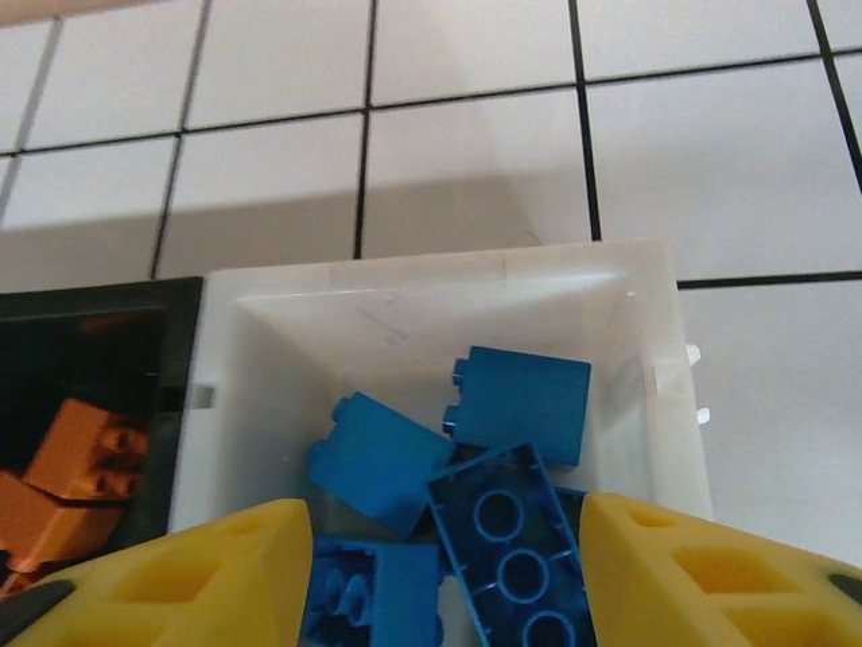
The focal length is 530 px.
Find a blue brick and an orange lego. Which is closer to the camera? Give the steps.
Blue brick: pixel (519, 396), depth ≈ 16.3 cm
Orange lego: pixel (88, 457), depth ≈ 18.5 cm
Comparison: 16.3 < 18.5
Closer: blue brick
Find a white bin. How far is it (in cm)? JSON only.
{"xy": [294, 337], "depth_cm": 15.9}
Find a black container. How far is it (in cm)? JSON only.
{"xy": [112, 347], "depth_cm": 17.3}
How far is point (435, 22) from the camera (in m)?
0.265
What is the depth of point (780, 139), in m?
0.212
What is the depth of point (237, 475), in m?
0.136
